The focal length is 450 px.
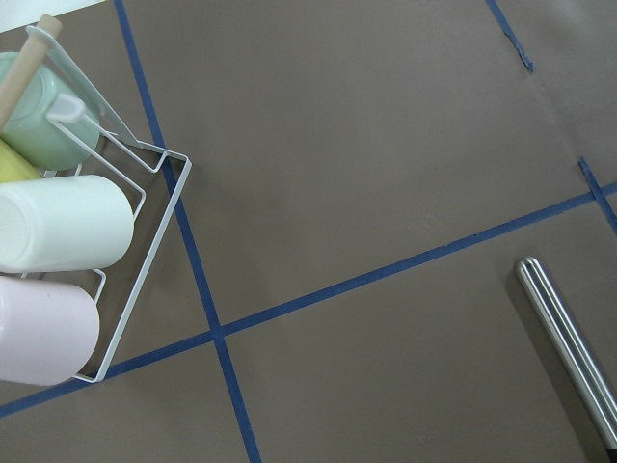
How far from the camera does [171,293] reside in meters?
0.426

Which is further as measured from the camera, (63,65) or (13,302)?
(63,65)

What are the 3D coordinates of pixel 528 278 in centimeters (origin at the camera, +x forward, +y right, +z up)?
(41.8, 20.5, -4.1)

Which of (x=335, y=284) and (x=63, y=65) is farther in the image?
(x=335, y=284)

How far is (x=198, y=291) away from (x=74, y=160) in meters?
0.156

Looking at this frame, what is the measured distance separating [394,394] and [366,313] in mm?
76

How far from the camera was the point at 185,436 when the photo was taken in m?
0.394

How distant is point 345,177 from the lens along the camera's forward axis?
455 mm

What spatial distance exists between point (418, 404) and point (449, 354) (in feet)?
0.174

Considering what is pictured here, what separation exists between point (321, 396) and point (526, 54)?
42.1cm

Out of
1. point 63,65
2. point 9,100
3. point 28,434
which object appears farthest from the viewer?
point 28,434

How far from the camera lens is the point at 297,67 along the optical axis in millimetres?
488

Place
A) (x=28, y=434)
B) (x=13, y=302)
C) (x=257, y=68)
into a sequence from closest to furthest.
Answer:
(x=13, y=302) → (x=28, y=434) → (x=257, y=68)

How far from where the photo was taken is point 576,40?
49.5 cm

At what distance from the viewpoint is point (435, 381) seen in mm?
405

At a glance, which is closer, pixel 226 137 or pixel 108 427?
pixel 108 427

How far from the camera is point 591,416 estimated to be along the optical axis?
39.2cm

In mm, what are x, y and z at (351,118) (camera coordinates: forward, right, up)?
(472, 45, 122)

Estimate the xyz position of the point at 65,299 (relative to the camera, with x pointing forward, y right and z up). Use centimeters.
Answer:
(31.3, -17.1, -4.6)

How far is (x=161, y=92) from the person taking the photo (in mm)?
481

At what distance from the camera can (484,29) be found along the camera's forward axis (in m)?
0.499

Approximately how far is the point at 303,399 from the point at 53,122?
0.299 m

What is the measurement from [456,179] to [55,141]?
14.17 inches
